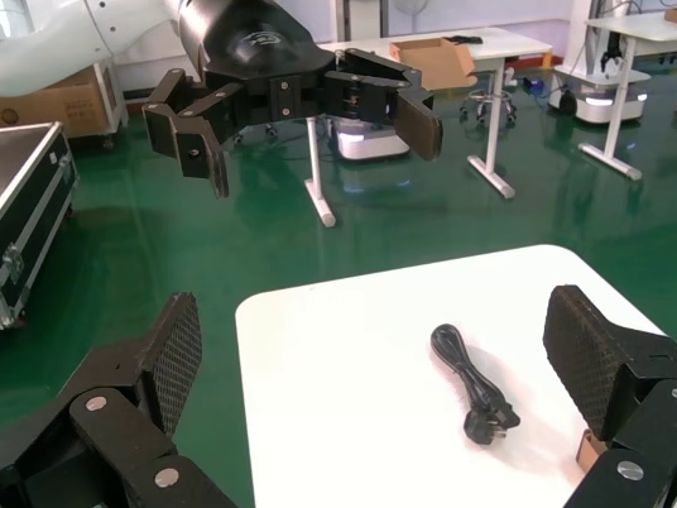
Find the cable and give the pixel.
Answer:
[476,384]

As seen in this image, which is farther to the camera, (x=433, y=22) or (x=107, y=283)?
(x=433, y=22)

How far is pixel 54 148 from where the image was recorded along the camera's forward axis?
2.383m

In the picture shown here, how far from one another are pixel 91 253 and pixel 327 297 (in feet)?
6.027

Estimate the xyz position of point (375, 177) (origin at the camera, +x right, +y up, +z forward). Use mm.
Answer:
(193, 396, 2896)

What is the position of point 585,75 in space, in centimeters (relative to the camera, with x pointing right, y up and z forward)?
(149.1, 107.8, 336.0)

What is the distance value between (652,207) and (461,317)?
2031 millimetres

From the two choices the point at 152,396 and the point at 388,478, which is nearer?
the point at 152,396

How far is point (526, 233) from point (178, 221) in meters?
1.570

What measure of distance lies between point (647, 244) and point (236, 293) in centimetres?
162.5

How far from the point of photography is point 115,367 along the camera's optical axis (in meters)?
0.110

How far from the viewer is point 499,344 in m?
0.784

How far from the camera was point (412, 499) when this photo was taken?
0.578 meters

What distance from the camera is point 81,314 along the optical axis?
2.010m

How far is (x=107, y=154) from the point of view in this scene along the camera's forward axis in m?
3.365

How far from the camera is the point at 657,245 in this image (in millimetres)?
2166

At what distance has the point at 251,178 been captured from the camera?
2.986 m
